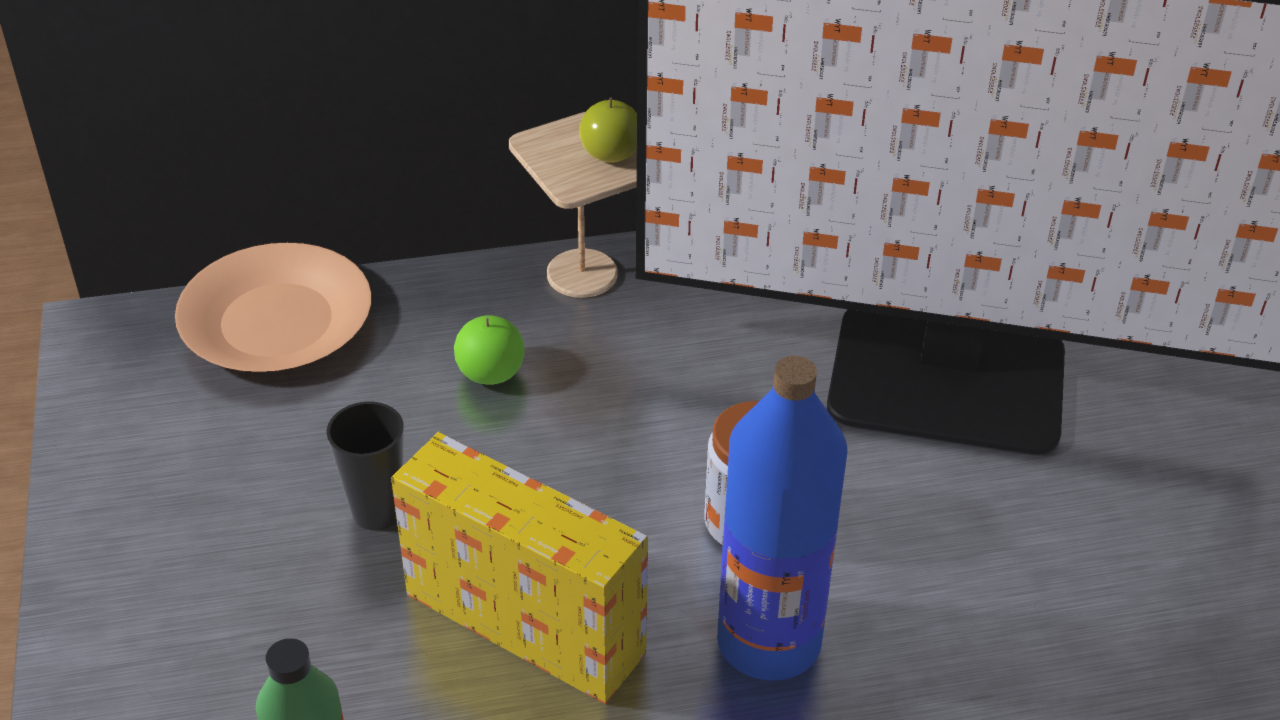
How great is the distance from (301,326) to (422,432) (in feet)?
0.64

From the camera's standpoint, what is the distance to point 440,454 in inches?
54.12

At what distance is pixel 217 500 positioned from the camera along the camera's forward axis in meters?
1.54

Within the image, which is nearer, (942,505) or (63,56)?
(942,505)

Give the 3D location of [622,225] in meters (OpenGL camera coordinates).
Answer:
(-0.022, 0.166, -2.104)

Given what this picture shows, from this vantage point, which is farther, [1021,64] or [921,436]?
[921,436]

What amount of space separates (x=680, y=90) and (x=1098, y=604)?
571mm

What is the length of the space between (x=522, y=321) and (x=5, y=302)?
156.7cm

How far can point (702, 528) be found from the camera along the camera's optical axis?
1.52 m

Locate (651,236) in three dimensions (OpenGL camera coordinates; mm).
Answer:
(11, 116, -1607)

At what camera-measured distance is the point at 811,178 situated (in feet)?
5.00

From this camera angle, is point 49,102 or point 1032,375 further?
point 49,102

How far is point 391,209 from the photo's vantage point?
2017mm

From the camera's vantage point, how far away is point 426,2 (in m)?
1.84

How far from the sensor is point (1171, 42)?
4.456 feet

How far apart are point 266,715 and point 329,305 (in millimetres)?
600

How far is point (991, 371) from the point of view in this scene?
1.65 m
